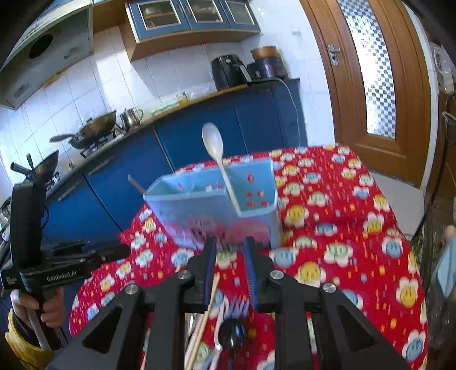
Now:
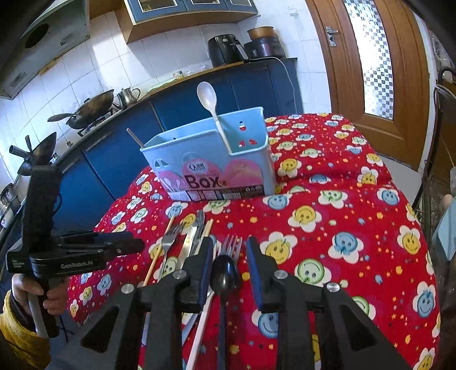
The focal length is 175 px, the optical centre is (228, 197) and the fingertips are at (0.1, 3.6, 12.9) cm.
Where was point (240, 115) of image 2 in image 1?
[249, 168]
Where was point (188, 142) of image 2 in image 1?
[195, 201]
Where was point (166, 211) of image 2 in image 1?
[172, 258]
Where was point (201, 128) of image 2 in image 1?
[207, 180]
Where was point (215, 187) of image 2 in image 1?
[222, 241]
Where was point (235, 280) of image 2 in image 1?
[242, 339]
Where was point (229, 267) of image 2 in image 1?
[237, 330]
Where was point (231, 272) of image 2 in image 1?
[238, 333]
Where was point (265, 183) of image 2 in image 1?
[272, 238]
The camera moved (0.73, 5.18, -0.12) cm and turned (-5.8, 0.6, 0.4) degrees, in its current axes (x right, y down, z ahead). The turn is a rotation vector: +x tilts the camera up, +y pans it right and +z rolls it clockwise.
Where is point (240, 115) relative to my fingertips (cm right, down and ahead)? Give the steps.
In image 1: (249, 168)
Lens distortion: too large to triangulate
Estimated depth ≈ 22.7 cm
Right of the camera ≈ 1.7 cm
Down from the camera ≈ -11.6 cm
From the fingertips = (right, down, depth) − fingertips = (1.7, -11.6, 22.7) − (0.1, 3.6, 12.9) = (1.6, -15.2, 9.8) cm
If I closed now, would that point be between the fingertips? no
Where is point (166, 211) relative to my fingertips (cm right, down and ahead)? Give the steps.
In image 1: (172, 258)
Lens distortion: too large to triangulate
Estimated depth ≈ 28.1 cm
Right of the camera ≈ -10.4 cm
Down from the camera ≈ 2.4 cm
From the fingertips = (right, down, depth) − fingertips = (-10.4, 2.4, 28.1) − (0.1, 3.6, 12.9) = (-10.5, -1.2, 15.2) cm
If I closed now, would that point be between the fingertips? no
